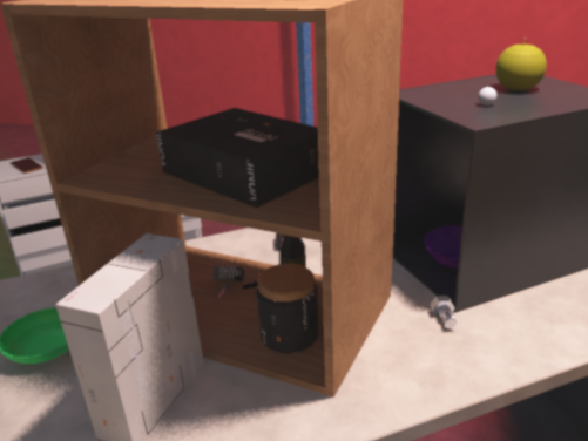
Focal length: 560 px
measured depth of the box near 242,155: 27.3 inches
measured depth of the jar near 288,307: 30.2 inches
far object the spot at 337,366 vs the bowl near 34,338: the bowl near 34,338
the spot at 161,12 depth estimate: 23.8 inches
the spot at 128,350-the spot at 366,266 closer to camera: the spot at 128,350
